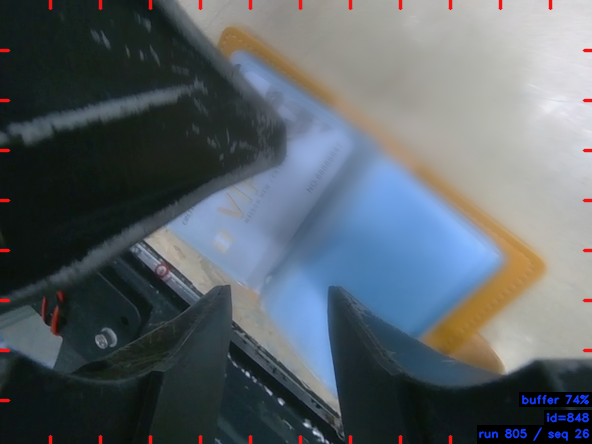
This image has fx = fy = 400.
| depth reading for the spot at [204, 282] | 0.220 m |
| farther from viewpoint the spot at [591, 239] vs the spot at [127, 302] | the spot at [127, 302] |
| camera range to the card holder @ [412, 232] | 0.155 m |
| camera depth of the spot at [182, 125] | 0.086 m |
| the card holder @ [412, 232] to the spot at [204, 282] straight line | 0.119 m |
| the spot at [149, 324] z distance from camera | 0.238 m |
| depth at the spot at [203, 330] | 0.094 m |
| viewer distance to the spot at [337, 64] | 0.163 m |
